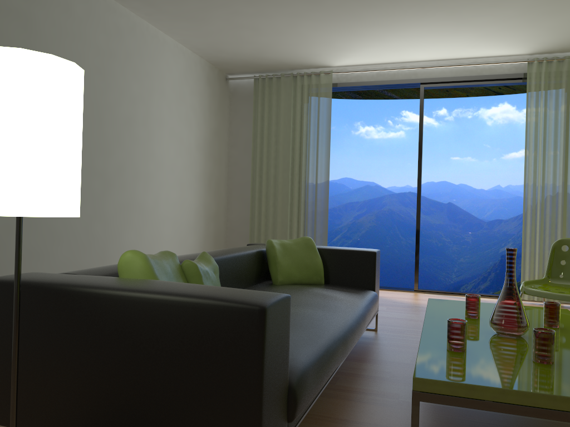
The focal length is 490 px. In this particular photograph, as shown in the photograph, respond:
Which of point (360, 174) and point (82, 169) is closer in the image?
point (82, 169)

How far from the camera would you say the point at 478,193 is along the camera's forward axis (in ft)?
37.0

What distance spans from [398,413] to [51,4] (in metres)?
3.49

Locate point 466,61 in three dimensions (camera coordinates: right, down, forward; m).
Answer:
(2.03, -1.70, 5.53)

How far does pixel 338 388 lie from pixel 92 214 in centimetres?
253

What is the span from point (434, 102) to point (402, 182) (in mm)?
2004

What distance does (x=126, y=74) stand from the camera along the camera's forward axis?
4373mm

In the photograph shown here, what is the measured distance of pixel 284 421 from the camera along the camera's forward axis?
1.54m

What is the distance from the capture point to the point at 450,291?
567cm

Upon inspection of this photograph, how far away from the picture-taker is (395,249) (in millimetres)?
11802

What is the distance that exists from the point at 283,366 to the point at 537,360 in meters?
1.00

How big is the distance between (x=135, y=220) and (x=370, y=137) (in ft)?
27.4

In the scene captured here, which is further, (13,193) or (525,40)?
(525,40)

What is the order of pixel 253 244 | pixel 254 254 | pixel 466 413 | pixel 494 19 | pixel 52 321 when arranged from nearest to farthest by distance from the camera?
pixel 52 321
pixel 466 413
pixel 254 254
pixel 253 244
pixel 494 19

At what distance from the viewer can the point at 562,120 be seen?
5150 mm

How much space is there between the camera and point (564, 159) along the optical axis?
512 cm

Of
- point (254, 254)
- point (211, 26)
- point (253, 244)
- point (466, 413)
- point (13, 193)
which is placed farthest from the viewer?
point (211, 26)

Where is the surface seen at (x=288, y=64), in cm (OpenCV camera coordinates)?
(4, -176, 582)

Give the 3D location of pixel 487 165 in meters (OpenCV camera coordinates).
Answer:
(4.61, -1.09, 11.21)

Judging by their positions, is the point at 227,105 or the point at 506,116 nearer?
the point at 227,105

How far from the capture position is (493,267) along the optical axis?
1113cm

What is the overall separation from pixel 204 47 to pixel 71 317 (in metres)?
4.34

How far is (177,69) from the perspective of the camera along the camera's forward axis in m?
5.18
